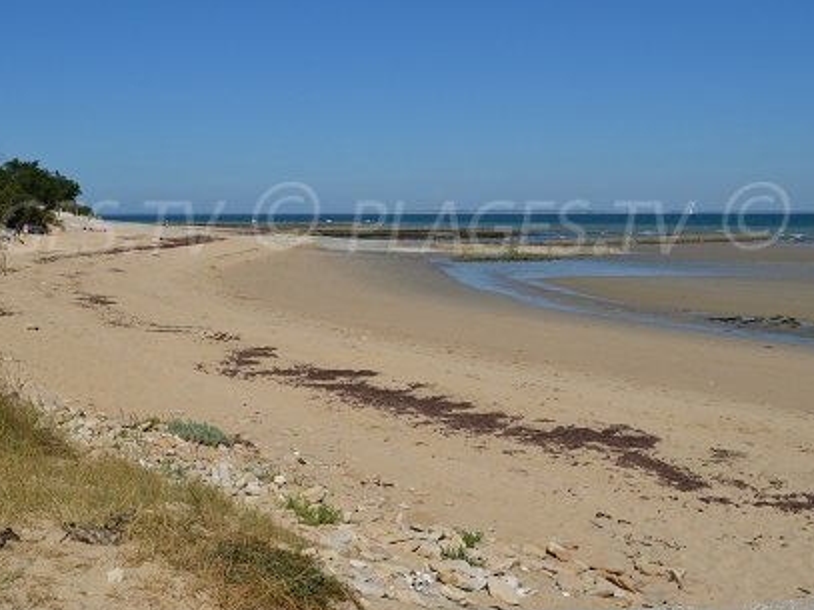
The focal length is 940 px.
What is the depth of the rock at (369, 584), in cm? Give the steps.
Edge pixels: (351, 574), (382, 597)
Physical size ≈ 23.7 cm
Apparent size = √((382 − 351)² + (597 − 574)²) = 39 px
Distance = focal length × physical size ÷ apparent size = 940 × 23.7 ÷ 39 = 571.2 cm
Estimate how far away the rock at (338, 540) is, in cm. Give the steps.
Edge pixels: (319, 538), (357, 538)
Physical size ≈ 27.4 cm
Apparent size = 357 − 319 = 38 px
Distance = focal length × physical size ÷ apparent size = 940 × 27.4 ÷ 38 = 677.8 cm
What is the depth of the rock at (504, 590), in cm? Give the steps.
Edge pixels: (486, 590), (522, 590)
Physical size ≈ 22.8 cm
Apparent size = 522 − 486 = 36 px
Distance = focal length × physical size ÷ apparent size = 940 × 22.8 ÷ 36 = 595.3 cm
